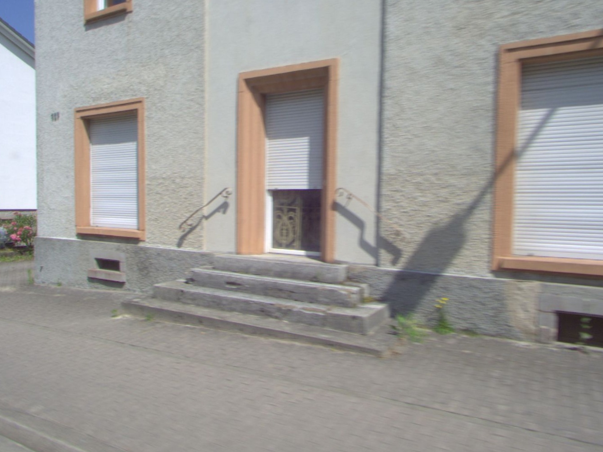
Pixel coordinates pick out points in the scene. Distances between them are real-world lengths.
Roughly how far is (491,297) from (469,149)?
4.99 ft

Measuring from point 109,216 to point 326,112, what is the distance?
4.61 m

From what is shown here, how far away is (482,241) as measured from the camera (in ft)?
15.6

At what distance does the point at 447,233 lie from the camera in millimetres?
4909

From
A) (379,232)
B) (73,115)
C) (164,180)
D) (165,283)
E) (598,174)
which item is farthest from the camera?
(73,115)

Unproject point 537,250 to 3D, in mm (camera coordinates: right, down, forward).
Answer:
(2464, 242, 4717)

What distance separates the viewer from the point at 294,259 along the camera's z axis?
6153 mm

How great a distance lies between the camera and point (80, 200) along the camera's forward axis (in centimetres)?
804

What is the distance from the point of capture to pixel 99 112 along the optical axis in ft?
25.2

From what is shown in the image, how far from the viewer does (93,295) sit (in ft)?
23.9

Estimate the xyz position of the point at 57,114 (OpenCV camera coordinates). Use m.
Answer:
(-4.67, -2.04, 8.30)

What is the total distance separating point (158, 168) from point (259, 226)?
206cm

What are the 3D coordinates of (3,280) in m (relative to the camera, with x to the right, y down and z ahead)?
(-6.38, 1.12, 9.31)

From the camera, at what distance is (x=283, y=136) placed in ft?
20.6

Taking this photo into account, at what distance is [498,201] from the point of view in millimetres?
4658

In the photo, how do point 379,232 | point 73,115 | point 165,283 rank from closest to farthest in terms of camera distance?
point 379,232 < point 165,283 < point 73,115

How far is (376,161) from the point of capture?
17.6 feet

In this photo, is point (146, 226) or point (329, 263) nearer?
point (329, 263)

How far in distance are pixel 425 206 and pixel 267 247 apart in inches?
97.2

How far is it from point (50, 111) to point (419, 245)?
741cm

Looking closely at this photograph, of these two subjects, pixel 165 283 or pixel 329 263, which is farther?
pixel 165 283

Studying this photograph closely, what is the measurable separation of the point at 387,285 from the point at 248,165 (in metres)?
2.53

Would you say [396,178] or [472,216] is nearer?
[472,216]
